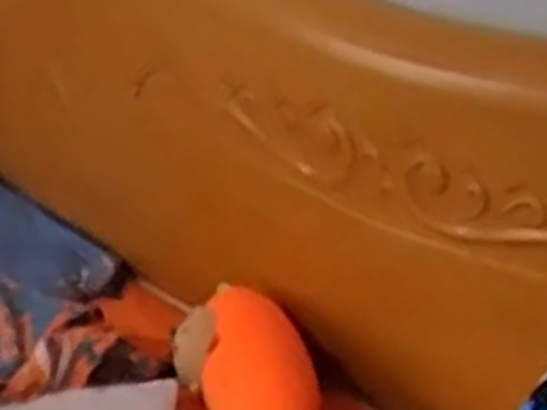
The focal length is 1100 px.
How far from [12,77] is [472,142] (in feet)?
3.061

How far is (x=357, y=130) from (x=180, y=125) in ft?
1.106

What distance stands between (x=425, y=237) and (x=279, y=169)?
9.09 inches

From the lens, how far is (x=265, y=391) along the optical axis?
1.387 metres

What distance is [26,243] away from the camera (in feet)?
6.127

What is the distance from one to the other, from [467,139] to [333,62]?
0.227m

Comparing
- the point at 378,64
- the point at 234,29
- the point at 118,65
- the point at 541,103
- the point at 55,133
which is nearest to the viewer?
the point at 541,103

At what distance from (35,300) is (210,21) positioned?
0.540 meters

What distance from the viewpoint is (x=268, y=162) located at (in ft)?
4.938

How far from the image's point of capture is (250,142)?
152.2cm

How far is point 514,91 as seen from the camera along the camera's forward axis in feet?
4.129

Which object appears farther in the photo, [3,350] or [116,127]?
[116,127]

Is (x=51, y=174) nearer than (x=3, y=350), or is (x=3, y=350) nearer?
(x=3, y=350)

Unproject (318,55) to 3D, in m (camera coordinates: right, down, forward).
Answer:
(0.059, -0.196, 1.448)

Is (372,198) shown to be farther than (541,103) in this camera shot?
Yes

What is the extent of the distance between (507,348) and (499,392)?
9.7 cm

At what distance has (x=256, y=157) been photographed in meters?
1.526

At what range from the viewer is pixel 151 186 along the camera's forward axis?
5.797 ft

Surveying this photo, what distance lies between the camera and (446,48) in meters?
1.309

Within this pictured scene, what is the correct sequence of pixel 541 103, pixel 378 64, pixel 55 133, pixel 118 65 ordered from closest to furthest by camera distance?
pixel 541 103, pixel 378 64, pixel 118 65, pixel 55 133

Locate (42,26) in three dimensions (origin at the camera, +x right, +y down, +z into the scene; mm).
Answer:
(-361, -281, 1785)

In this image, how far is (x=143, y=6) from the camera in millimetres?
1635

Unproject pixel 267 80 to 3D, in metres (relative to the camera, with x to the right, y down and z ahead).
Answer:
(-0.008, -0.171, 1.524)
